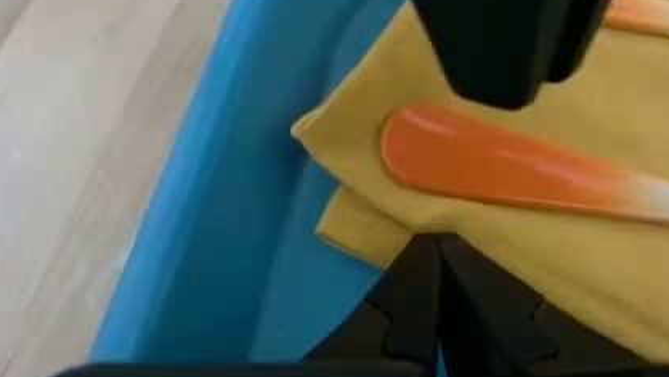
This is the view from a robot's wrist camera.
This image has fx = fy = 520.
(1) Estimate the distance from the camera to the surface at (536, 44). In meters, please. No need to be exact. Reply in plain English.
Solution: Around 0.06 meters.
(2) At what distance from the camera does the surface at (523, 299) appear (meters)? No need to be exact. Reply in plain English.
Solution: Its depth is about 0.07 meters.
(3) From where this photo was taken, how far away is the surface at (374, 77) (meters)? No need to be exact. Reply in plain English.
Solution: The depth is 0.12 meters.
(4) quick q: the surface at (427, 291) farther from cam than the surface at (334, 183)? Reply YES or NO.
Solution: NO
(5) I want to know how far the surface at (584, 177) is from the camera. In meters, please. No need to be exact. Reply in plain English.
Solution: About 0.12 meters from the camera.
